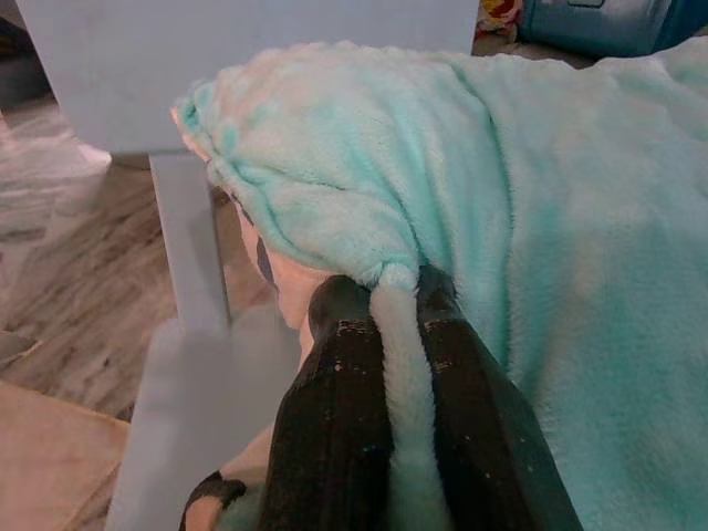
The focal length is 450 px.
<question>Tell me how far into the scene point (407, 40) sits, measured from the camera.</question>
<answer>38.5 centimeters or so.</answer>
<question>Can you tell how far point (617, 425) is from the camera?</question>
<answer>The camera is 8.0 centimeters from point (617, 425).</answer>
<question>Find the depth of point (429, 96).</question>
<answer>Depth: 12.2 centimeters.</answer>
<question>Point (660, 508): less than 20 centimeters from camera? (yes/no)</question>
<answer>Yes</answer>
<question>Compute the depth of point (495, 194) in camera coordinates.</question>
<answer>I'd say 11.1 centimeters.</answer>
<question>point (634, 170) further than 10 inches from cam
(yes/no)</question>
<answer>No</answer>
